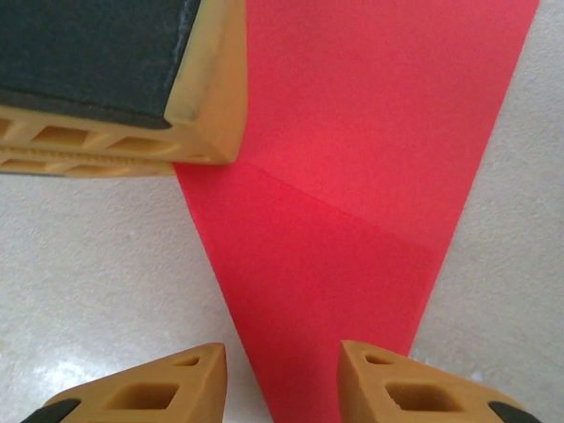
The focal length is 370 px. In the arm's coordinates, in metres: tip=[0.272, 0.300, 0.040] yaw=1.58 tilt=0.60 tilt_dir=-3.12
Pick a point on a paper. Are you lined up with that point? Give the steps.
Paper: at (359, 189)
Spot straight below the gripper: (284, 341)
Error right in the image: about 0.024 m
Error up in the image: about 0.049 m
Image right, in the arm's axes = (cos(yaw), sin(yaw)) = (cos(1.58), sin(1.58)) = (-0.009, 1.000)
Image up, in the arm's axes = (-sin(yaw), cos(yaw)) = (-1.000, -0.009)
Move = error right * image right + error up * image up = 0.024 * (-0.009, 1.000) + 0.049 * (-1.000, -0.009) = (-0.049, 0.024) m
Target = tip + move = (0.272, 0.300) + (-0.049, 0.024) = (0.223, 0.324) m
Distance to move = sqrt((-0.049)^2 + 0.024^2) = 0.055 m
Lined up (within 0.02 m)? 0.055 >= 0.02, so no
